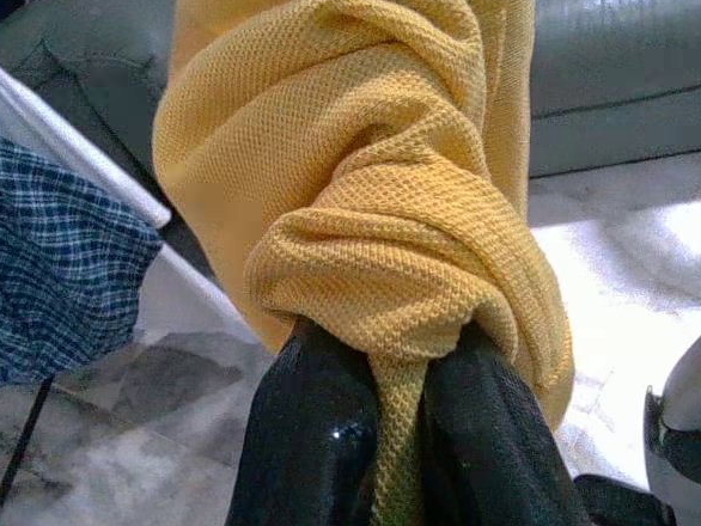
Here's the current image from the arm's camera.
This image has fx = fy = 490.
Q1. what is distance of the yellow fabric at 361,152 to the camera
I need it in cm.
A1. 7.5 cm.

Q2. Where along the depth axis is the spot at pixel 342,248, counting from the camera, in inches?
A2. 2.6 in.

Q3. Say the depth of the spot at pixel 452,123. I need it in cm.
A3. 7.5 cm.

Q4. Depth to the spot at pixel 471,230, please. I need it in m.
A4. 0.067 m.

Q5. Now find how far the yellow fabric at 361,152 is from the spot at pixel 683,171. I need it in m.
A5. 1.229 m.

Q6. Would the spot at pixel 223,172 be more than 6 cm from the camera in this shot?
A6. Yes.

